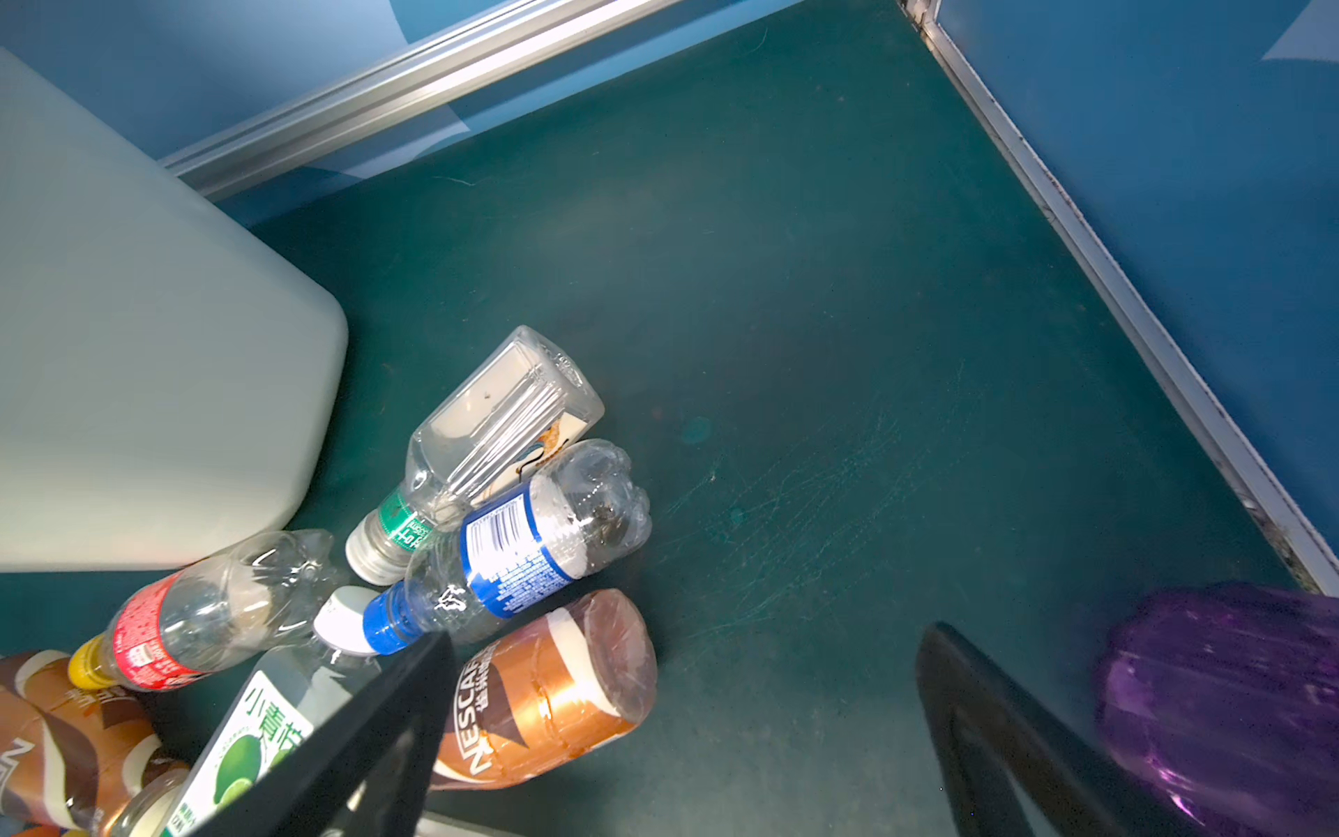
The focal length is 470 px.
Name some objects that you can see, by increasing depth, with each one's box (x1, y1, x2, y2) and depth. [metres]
- brown Nescafe bottle: [431, 589, 657, 790]; 0.192 m
- plastic bottle with blue label: [363, 439, 651, 654]; 0.226 m
- green lime juice bottle: [162, 587, 380, 837]; 0.241 m
- plastic bottle with red label: [69, 529, 347, 691]; 0.255 m

